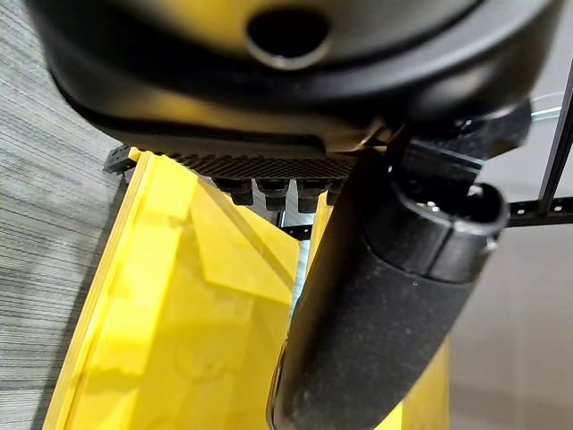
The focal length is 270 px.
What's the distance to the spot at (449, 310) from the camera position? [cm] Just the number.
6.4
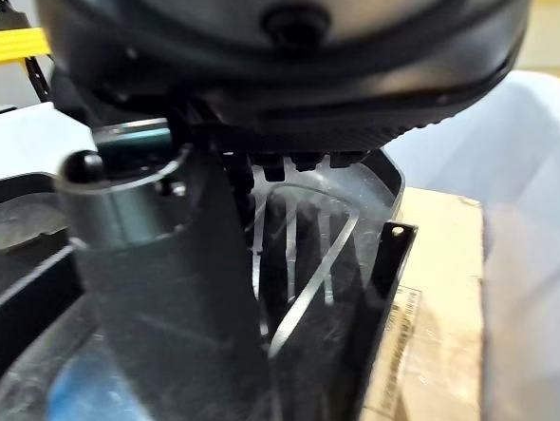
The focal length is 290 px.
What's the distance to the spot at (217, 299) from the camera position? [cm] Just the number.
6.3
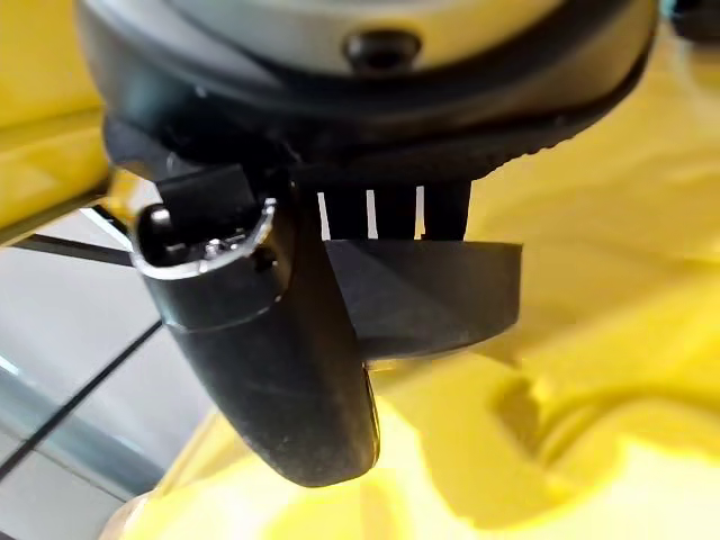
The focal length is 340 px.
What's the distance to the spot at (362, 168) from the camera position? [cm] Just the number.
6.1
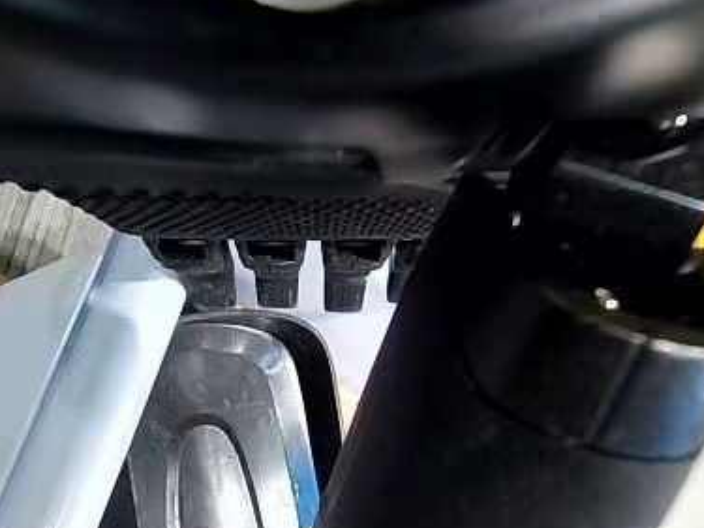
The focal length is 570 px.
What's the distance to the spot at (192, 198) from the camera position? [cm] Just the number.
7.9
